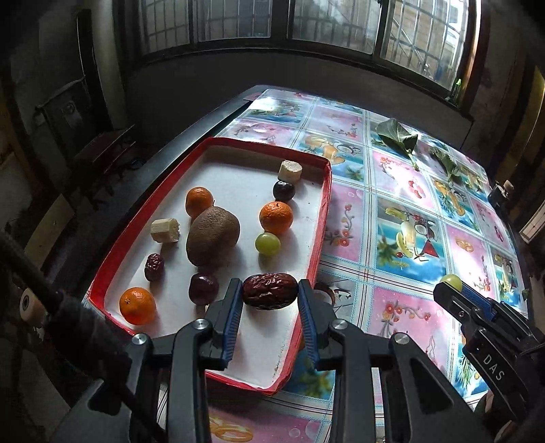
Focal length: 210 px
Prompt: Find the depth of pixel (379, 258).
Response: Roughly 8.7 inches

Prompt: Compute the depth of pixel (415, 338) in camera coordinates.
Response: Roughly 6.3 inches

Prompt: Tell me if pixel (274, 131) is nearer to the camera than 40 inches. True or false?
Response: True

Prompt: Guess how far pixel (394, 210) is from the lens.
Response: Roughly 10.5 inches

